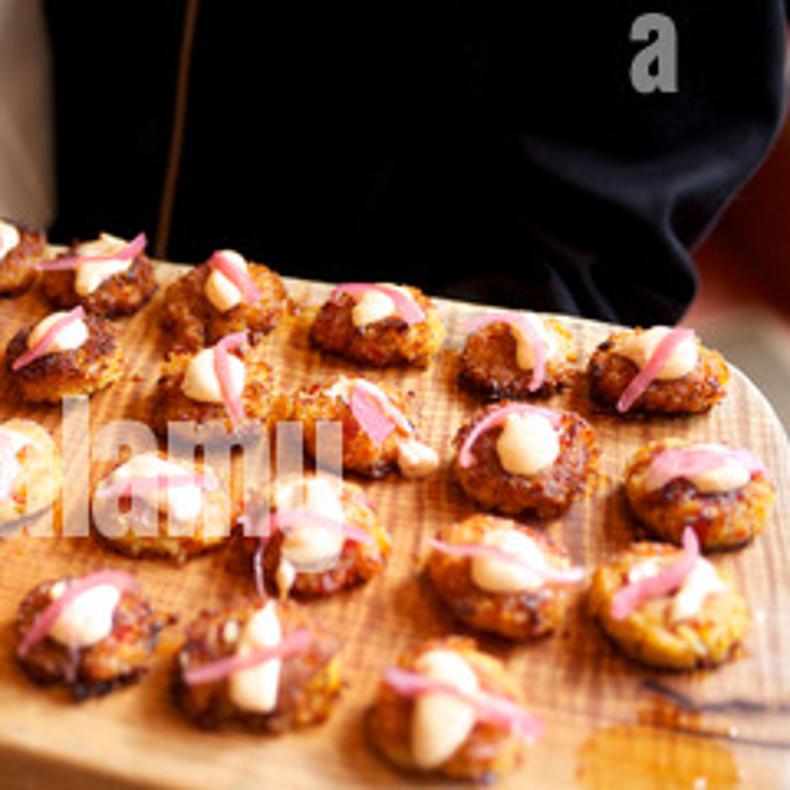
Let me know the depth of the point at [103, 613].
59.1 cm.
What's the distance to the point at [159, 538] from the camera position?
62.4 cm.
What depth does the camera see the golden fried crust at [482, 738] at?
55.4 cm.
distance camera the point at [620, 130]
65.6 cm.
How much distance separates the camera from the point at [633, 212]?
65.5 cm.
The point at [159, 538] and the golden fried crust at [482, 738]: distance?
13.3 cm.
